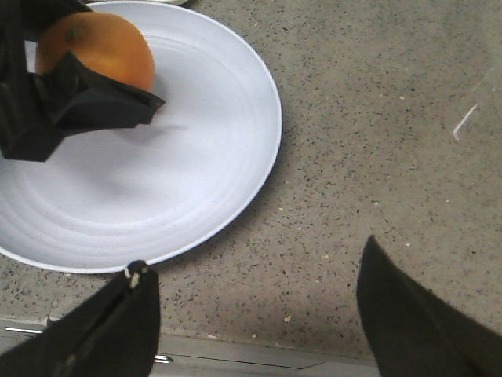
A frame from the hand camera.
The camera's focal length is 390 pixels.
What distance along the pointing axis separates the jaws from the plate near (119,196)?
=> 14.8 cm
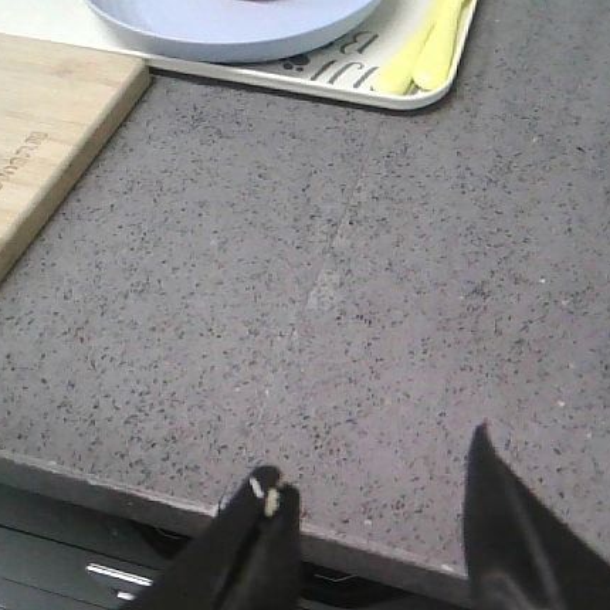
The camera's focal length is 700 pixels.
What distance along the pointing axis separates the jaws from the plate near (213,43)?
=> 36.6 cm
